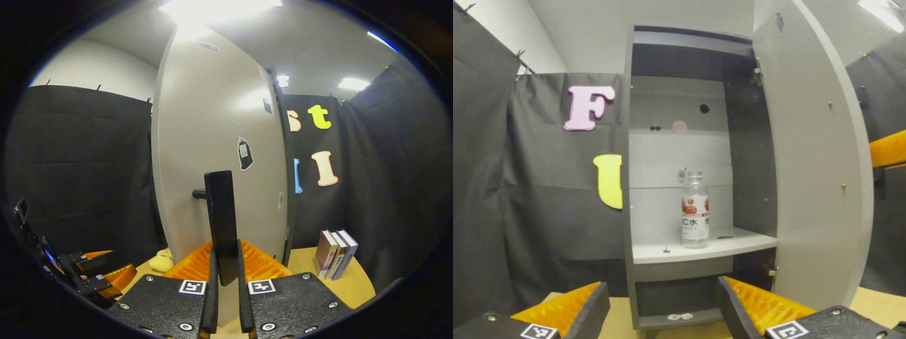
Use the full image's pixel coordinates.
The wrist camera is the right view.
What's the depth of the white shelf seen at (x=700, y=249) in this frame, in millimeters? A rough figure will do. 457 millimetres
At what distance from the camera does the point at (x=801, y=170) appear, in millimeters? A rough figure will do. 399 millimetres
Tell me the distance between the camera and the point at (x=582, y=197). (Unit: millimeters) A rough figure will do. 878 millimetres
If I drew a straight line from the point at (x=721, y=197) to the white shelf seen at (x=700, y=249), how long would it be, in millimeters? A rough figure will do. 291 millimetres
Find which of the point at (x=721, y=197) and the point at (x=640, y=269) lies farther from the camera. The point at (x=721, y=197)
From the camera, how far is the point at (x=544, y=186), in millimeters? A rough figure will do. 835 millimetres
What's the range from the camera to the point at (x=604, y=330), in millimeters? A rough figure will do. 449 millimetres
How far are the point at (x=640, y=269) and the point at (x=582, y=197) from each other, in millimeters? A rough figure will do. 447 millimetres
